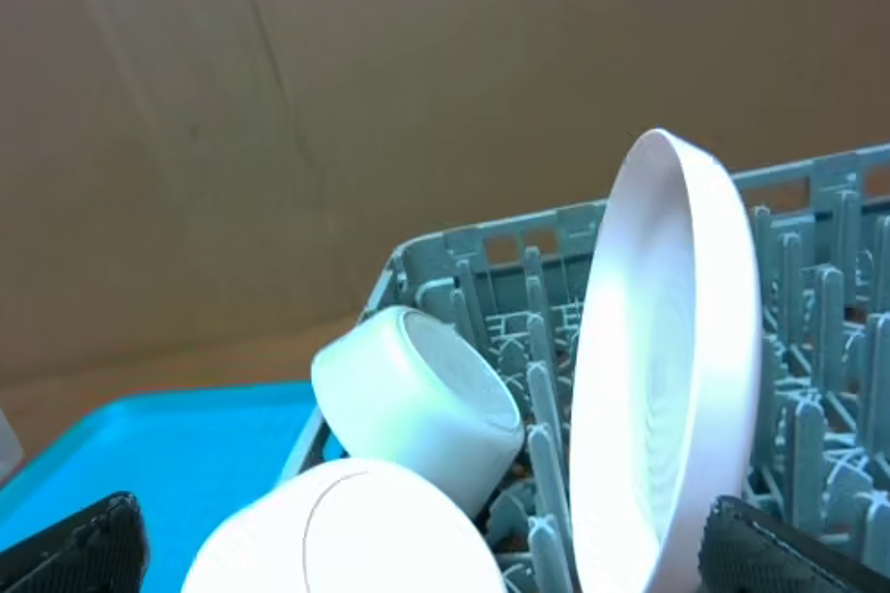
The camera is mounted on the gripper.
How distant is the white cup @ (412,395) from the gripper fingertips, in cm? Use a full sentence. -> The gap from the gripper tips to the white cup @ (412,395) is around 16.2 cm.
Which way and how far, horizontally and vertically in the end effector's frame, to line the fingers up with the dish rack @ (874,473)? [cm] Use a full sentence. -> Aligning the claw with the dish rack @ (874,473) in the end effector's frame takes 22.4 cm to the right and 12.0 cm down.
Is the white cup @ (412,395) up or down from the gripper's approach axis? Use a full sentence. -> In the gripper's frame, pointing straight at the white cup @ (412,395) requires the gripper to move down.
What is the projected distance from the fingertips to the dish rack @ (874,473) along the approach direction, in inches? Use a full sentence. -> The approach depth from the fingertips to the dish rack @ (874,473) is about 6.2 in.
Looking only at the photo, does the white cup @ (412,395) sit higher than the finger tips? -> Yes.
